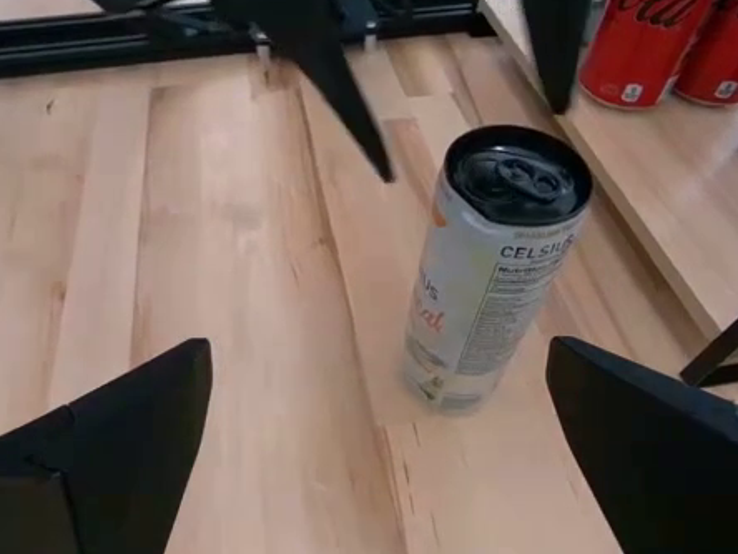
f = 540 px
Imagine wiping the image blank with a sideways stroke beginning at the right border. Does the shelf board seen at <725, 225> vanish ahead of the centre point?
yes
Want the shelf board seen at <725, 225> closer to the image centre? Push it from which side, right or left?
right
